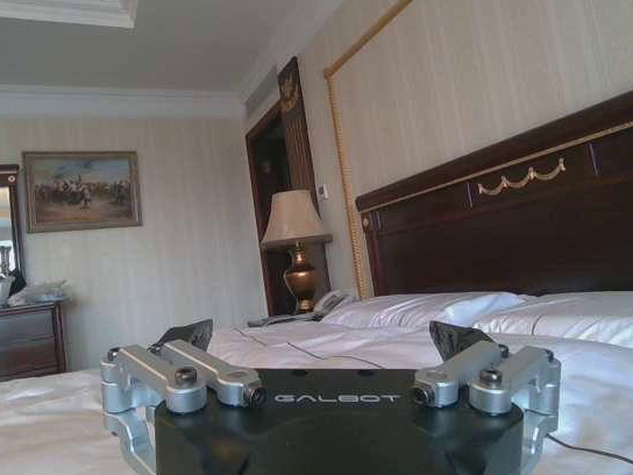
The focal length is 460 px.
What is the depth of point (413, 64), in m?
2.027
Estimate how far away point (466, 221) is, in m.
1.758
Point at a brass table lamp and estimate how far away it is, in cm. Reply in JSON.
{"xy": [296, 226], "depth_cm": 264.9}
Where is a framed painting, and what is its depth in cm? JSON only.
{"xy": [76, 189], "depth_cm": 350.2}
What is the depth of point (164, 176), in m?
3.805
